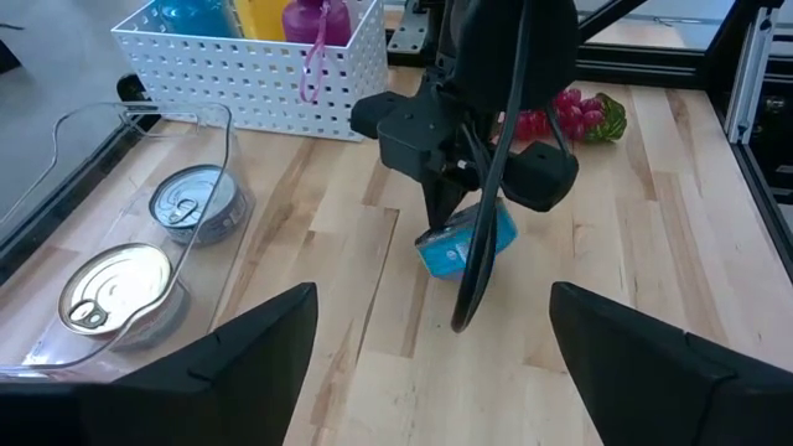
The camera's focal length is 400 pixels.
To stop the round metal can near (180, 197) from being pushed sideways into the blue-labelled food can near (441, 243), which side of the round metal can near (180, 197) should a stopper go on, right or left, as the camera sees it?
right
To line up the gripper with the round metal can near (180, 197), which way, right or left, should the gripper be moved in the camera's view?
left
